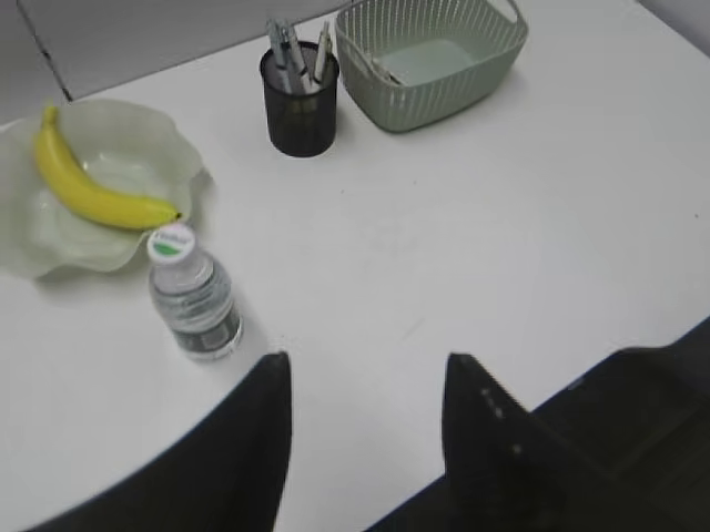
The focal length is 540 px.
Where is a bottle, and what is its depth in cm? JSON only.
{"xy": [195, 293], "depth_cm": 39.3}
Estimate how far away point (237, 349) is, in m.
0.50
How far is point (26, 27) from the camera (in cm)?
55.3
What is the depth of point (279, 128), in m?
0.60
